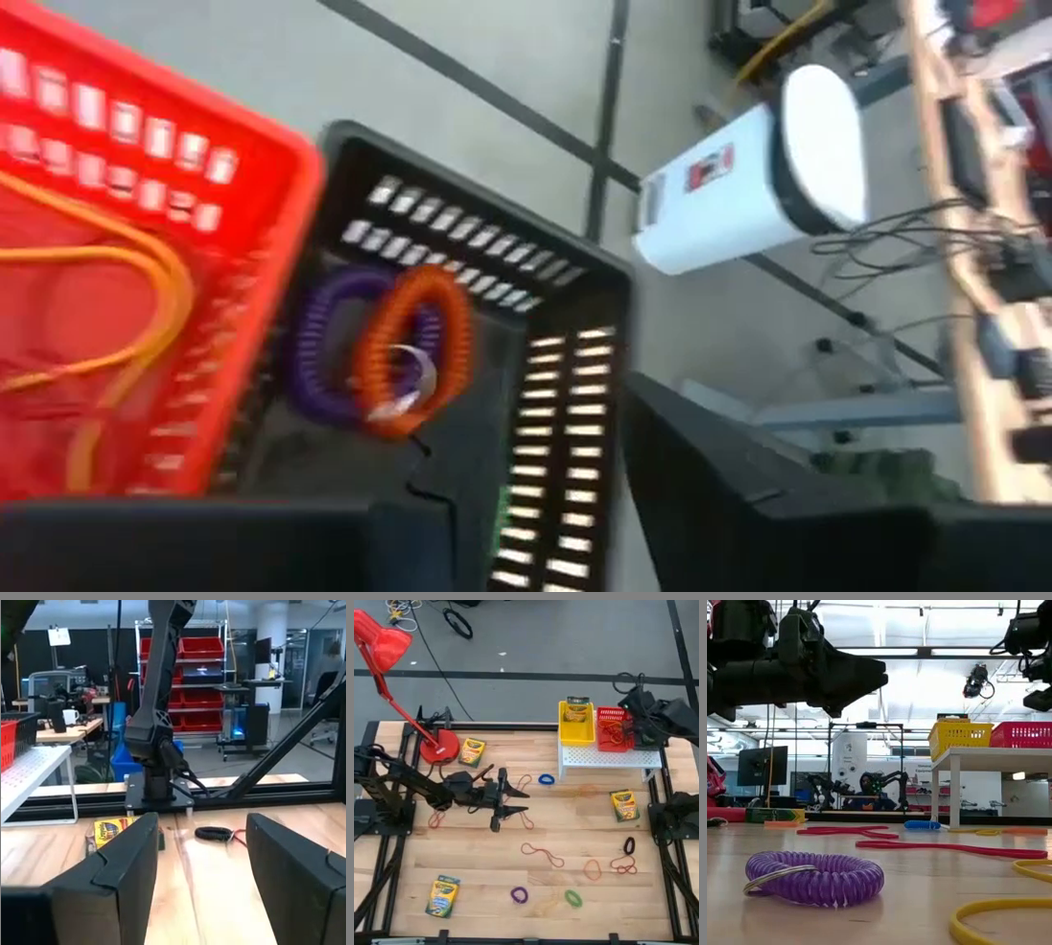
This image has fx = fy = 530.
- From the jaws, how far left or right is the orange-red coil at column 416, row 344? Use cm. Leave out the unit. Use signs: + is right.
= -4.8
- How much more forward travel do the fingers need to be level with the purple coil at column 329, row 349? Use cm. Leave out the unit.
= 6.7
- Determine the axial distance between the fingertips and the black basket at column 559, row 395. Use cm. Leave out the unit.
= 6.8
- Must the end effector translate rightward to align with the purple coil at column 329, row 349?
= No.
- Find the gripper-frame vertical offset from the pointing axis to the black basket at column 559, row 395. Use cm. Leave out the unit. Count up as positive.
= -4.2
